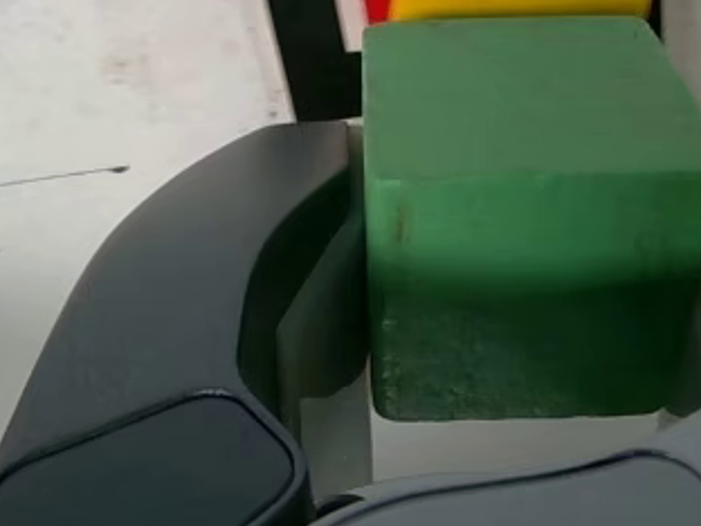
distance from camera to pixel (x=205, y=61)? Reply in plain English.
=> It's 226 millimeters away.
How far does pixel (x=243, y=115) lie from the point of view of this shot? Reply in plain English.
=> I'd estimate 234 millimeters.
In terms of depth, which comes first from the camera: pixel (x=180, y=390) or pixel (x=502, y=387)? Reply in plain English.
=> That's pixel (x=180, y=390).
What is the distance between the camera and pixel (x=239, y=75)? Reply in plain English.
=> Depth: 227 millimeters.
What's the range from the camera to pixel (x=88, y=171)? Reply in plain English.
=> Depth: 245 millimeters.
Please give distance of pixel (x=423, y=372) from pixel (x=239, y=75). Reply in plain English.
=> About 143 millimeters apart.
How far into the scene is pixel (x=423, y=372), counting from the camera? Reply in plain English.
=> 104 millimeters, roughly.
